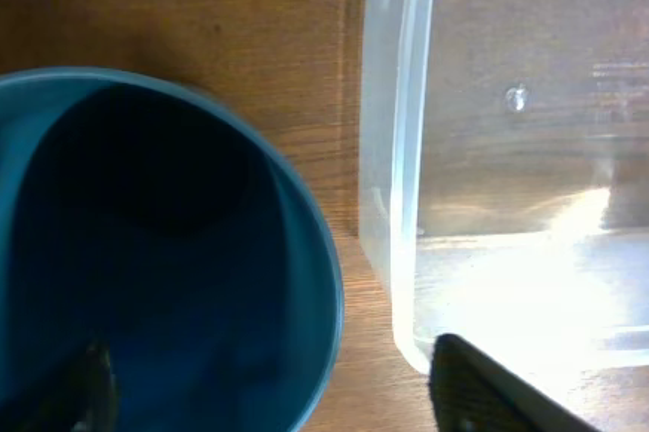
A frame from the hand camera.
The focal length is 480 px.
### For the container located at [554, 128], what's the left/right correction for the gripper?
Around 15.4 centimeters right.

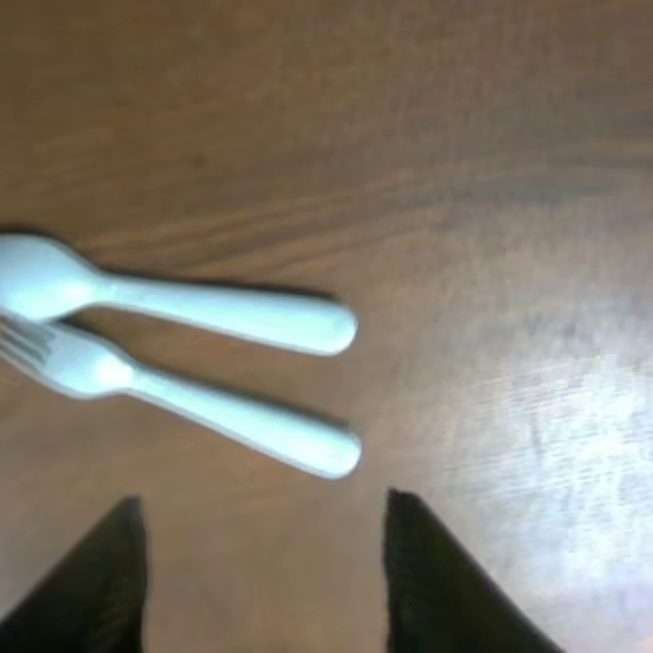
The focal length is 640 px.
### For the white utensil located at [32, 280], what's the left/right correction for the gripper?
Around 8.7 centimeters left.

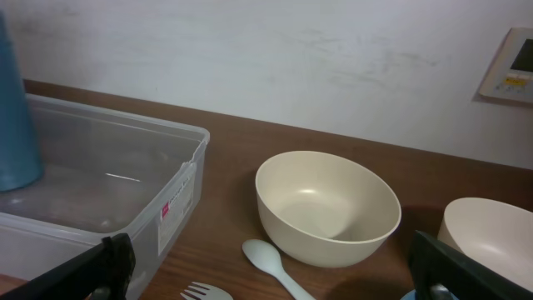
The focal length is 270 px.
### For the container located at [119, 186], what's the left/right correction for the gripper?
Around 20.0 centimeters left.

